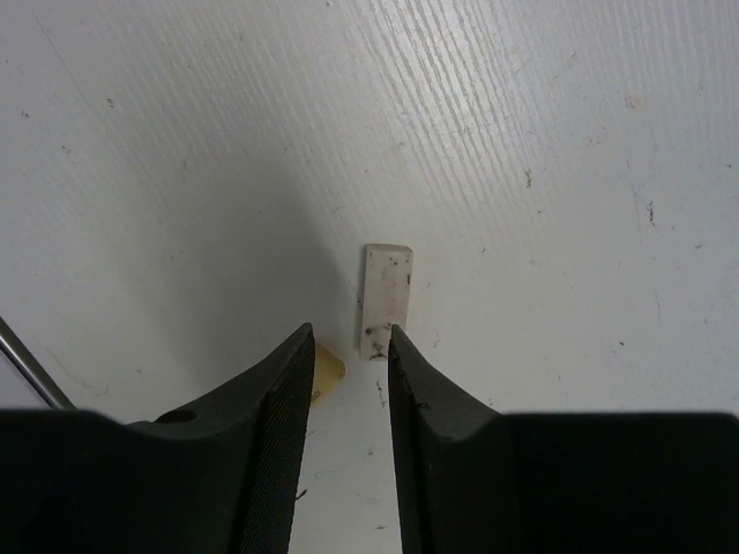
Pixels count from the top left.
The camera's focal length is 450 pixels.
Estimate the distance from the camera to the grey block @ column 387, row 300. Measure in m. No need to be exact.
Maybe 0.20 meters.
What depth does the camera see the tan block @ column 329, row 367 at (m)? No need to be exact.
Close to 0.21 meters.
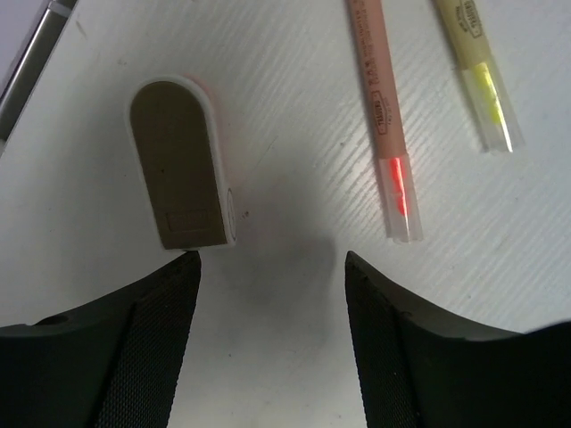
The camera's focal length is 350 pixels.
Estimate the distance from the camera to the capsule @ column 180, row 166. Measure in m. No need to be exact.
Maybe 0.12 meters.
What depth does the camera see pixel column 197, row 88 at (m)? No need to be exact.
Close to 0.14 meters.
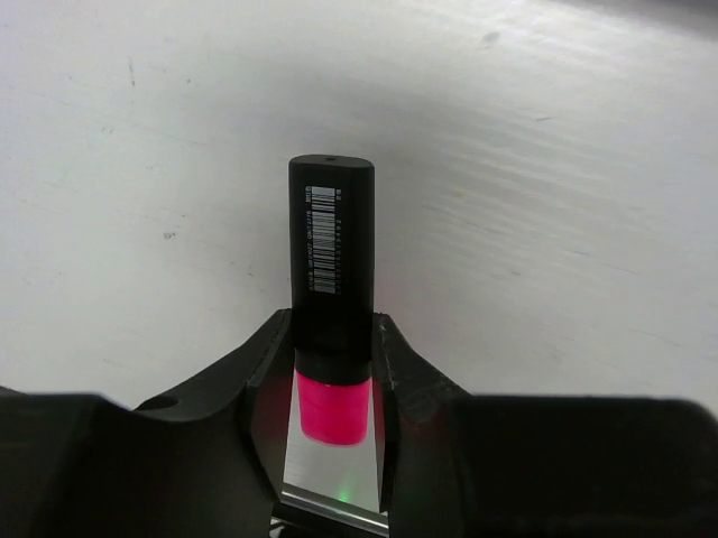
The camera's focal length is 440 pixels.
Estimate the distance from the camera to pixel column 240, row 34. Measure in m. No need to be exact.
Maybe 0.15 meters.
What depth does the camera see the black cap @ column 331, row 252 at (m)? No need to be exact.
Close to 0.12 meters.
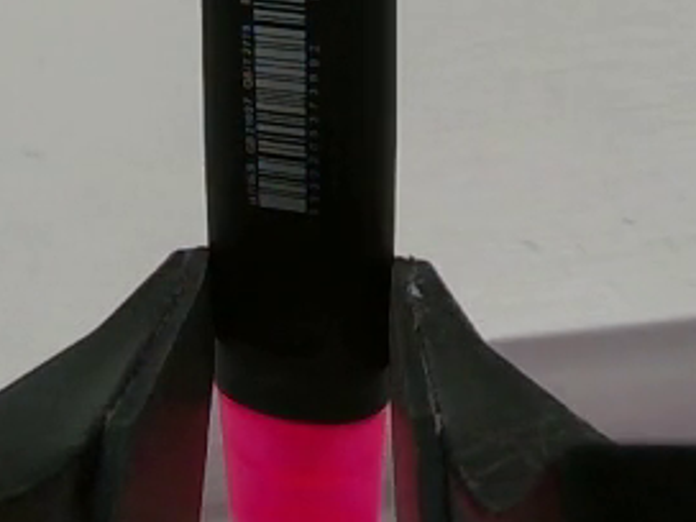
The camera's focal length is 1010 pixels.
Estimate the distance from the camera to the black cap @ column 298, row 134. Measure in m. No need to be exact.
Maybe 0.12 meters.
What depth does the camera see pixel column 269, row 241 at (m)? No need to be exact.
Close to 0.13 meters.
